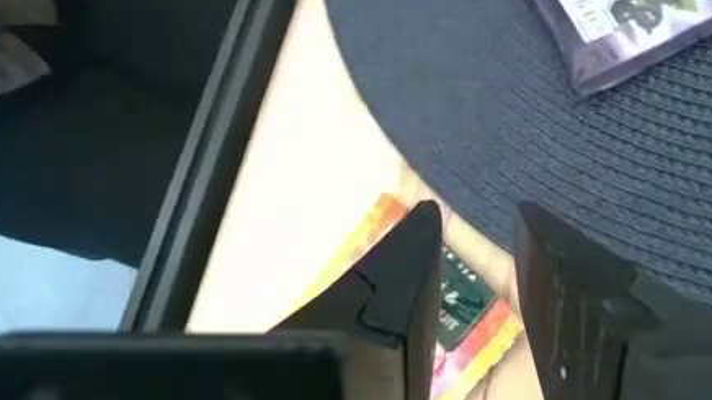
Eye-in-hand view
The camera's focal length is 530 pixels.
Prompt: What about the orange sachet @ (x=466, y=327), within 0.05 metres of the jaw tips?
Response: Nope

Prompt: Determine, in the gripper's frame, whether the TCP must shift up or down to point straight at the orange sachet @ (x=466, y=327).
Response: Down

